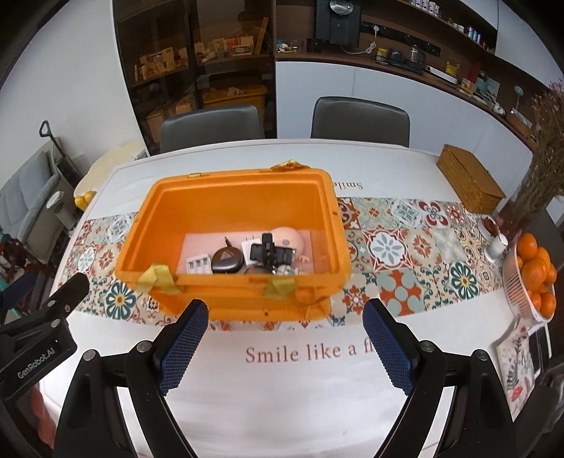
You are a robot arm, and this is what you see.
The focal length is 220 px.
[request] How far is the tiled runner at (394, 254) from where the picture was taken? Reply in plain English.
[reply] Its depth is about 404 mm.
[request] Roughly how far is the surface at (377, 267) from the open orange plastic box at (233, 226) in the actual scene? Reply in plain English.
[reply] I get 287 mm.
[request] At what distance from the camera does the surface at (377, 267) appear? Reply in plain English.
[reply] Approximately 388 mm.
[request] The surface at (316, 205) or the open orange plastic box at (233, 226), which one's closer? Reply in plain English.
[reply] The surface at (316, 205) is closest.
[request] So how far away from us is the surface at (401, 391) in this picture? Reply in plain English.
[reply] The surface at (401, 391) sits about 251 mm away.
